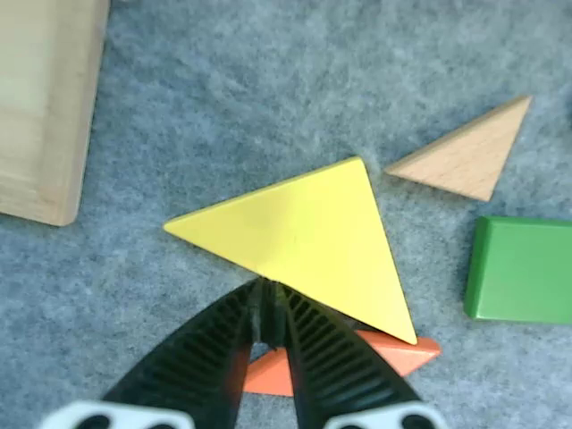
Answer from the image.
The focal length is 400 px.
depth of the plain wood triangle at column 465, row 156 12.5 centimetres
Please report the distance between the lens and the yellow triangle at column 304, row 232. 13.1 centimetres
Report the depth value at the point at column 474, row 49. 12.7 centimetres
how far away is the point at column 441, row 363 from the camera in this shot 15.2 centimetres
